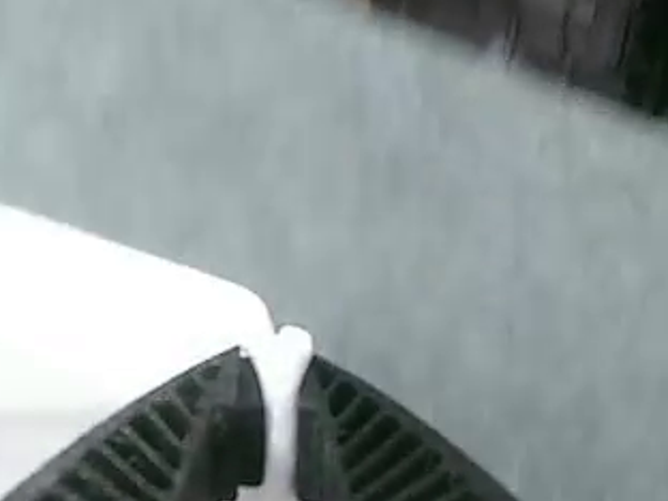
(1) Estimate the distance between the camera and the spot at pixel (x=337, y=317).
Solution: 0.349 metres or so.
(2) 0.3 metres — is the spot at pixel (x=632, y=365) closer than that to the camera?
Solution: No
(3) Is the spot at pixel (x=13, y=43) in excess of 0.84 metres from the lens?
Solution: No
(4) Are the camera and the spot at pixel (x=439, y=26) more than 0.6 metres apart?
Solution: Yes
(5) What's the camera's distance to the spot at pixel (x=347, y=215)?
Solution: 0.365 metres.
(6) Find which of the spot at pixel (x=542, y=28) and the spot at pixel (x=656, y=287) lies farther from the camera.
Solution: That's the spot at pixel (x=542, y=28).
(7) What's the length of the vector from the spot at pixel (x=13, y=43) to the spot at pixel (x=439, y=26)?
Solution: Estimated: 1.003 metres.
